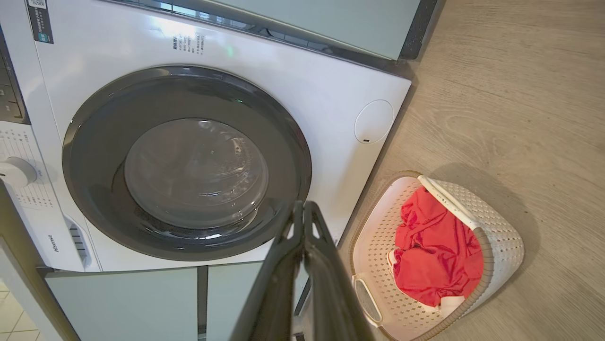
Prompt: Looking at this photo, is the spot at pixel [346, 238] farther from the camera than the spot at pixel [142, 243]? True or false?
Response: true

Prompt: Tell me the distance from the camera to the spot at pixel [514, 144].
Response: 37.9 centimeters

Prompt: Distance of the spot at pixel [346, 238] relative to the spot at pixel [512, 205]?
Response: 50.3 centimeters

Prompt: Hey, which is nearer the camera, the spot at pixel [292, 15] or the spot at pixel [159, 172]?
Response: the spot at pixel [292, 15]

